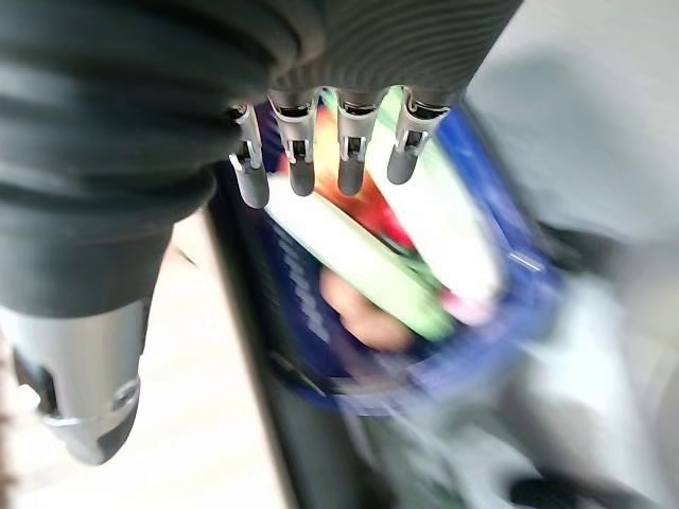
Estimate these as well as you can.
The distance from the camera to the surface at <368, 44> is 0.068m.
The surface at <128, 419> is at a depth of 0.078m.
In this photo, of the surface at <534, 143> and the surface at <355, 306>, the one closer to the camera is the surface at <355, 306>.
